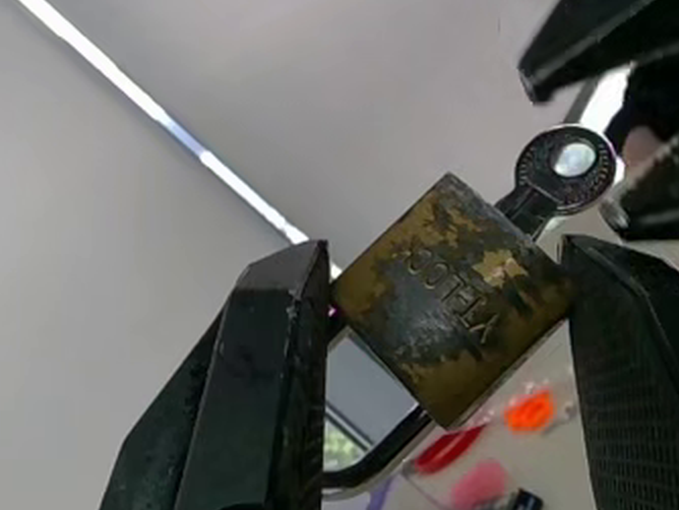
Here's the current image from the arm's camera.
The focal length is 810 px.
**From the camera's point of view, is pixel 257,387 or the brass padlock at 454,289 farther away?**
The brass padlock at 454,289, it's more distant.

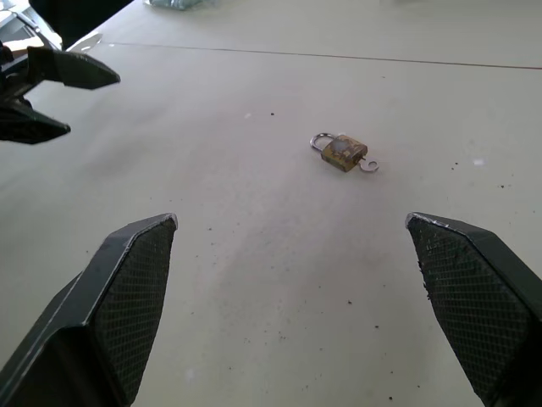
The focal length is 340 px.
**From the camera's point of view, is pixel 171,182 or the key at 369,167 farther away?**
Pixel 171,182, it's more distant.

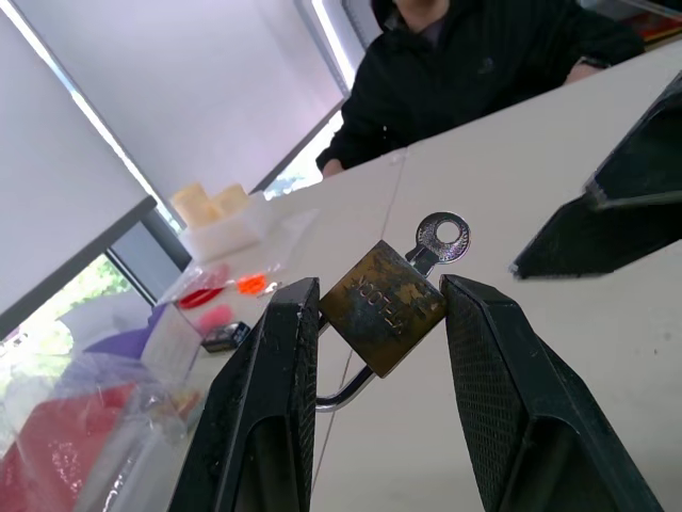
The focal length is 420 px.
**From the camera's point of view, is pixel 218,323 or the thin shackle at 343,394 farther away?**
Pixel 218,323, it's more distant.

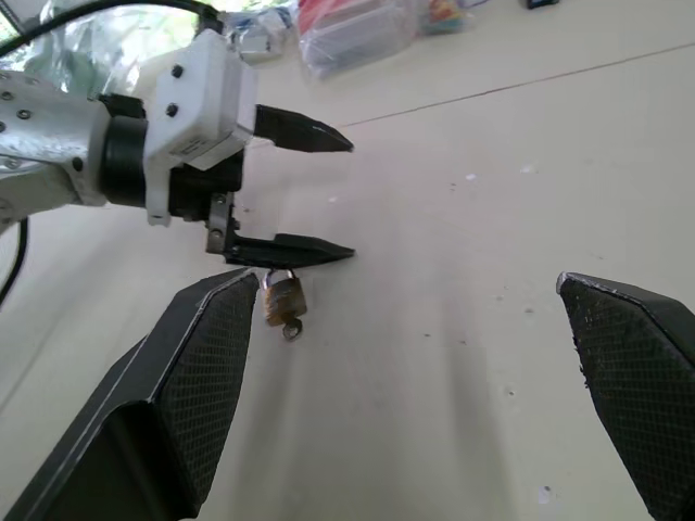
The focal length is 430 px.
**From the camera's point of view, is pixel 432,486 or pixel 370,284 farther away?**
Pixel 370,284, it's more distant.

